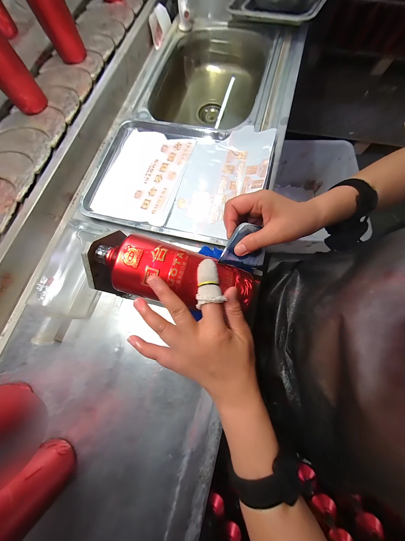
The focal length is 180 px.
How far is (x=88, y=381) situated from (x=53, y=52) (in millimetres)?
848

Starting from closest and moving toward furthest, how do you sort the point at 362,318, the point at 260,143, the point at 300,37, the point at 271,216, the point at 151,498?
the point at 362,318 < the point at 271,216 < the point at 151,498 < the point at 260,143 < the point at 300,37

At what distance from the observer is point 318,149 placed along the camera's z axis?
3.131 ft

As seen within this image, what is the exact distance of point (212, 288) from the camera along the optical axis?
0.204m

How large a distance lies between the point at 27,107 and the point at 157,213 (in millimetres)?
437

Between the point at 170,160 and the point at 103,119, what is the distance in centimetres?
24.8

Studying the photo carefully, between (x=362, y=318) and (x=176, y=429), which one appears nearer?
(x=362, y=318)

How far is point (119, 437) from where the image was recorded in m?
0.280

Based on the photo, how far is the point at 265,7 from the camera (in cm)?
49.6

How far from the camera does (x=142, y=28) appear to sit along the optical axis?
520mm

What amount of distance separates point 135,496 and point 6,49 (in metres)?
0.854

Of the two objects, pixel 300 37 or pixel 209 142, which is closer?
pixel 209 142

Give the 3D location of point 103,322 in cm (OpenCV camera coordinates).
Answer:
(-18.8, 9.9, 34.1)

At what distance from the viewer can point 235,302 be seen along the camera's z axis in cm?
21.1

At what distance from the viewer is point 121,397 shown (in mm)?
299

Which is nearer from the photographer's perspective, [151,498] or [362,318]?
[362,318]

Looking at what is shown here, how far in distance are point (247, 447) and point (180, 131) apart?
58.6 cm

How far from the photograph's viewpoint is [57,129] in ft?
1.418

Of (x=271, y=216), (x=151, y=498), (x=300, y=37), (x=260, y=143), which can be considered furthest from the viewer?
(x=300, y=37)

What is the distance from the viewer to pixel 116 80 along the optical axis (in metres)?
0.484

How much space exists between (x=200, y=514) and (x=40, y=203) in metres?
0.608

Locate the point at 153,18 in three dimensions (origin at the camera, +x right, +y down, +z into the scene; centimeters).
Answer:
(-14.4, -73.4, 52.5)

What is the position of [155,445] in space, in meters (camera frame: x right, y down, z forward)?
(-0.073, 0.272, 0.280)
